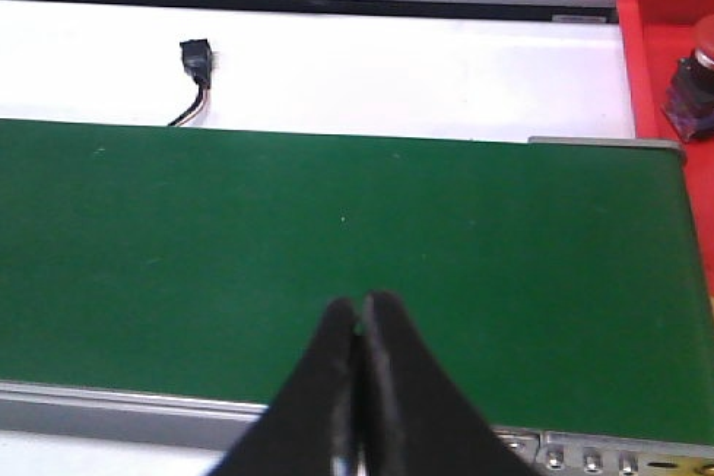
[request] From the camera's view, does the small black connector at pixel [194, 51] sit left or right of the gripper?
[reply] Left
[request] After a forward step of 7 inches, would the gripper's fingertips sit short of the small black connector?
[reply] Yes
